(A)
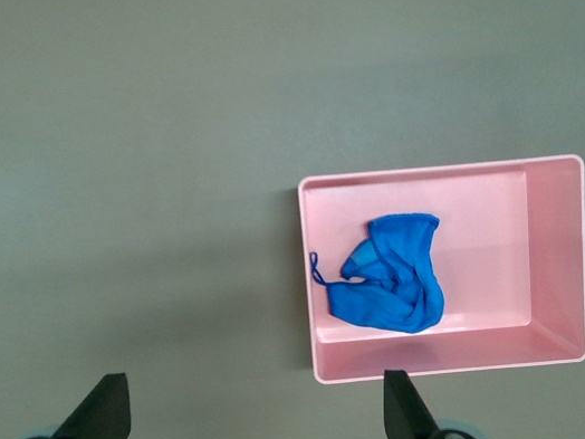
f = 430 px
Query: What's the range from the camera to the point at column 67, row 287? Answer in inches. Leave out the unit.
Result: 23.3
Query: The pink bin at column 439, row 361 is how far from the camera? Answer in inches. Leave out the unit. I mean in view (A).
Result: 20.9
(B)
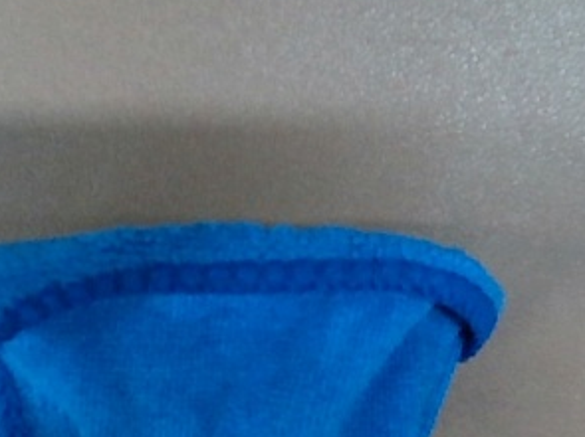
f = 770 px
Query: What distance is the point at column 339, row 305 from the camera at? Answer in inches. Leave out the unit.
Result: 5.2
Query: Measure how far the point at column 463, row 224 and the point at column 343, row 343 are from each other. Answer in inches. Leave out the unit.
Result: 1.6
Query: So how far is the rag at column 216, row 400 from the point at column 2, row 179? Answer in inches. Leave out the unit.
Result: 2.6
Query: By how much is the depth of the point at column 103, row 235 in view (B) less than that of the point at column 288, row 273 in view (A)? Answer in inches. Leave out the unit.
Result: 17.8
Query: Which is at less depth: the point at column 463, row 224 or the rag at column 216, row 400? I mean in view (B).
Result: rag at column 216, row 400
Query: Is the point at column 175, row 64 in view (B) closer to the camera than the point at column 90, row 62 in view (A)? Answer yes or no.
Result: yes
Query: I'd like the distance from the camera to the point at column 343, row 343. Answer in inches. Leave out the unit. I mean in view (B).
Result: 5.1
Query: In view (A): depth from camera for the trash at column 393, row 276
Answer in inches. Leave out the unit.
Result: 22.8
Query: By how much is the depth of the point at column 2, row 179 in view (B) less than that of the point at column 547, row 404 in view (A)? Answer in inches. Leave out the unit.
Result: 18.2
